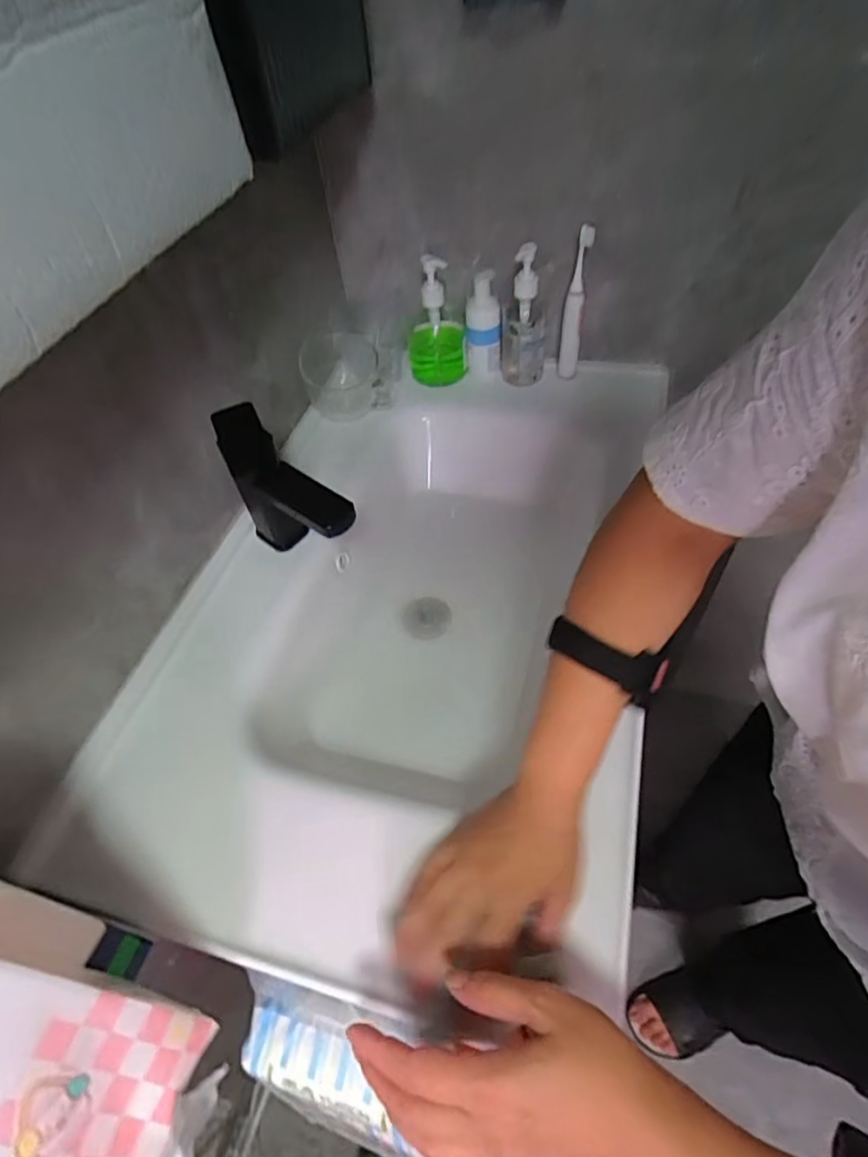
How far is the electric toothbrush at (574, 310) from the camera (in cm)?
78.7
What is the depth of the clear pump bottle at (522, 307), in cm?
80.2
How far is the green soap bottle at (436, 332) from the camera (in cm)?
82.4
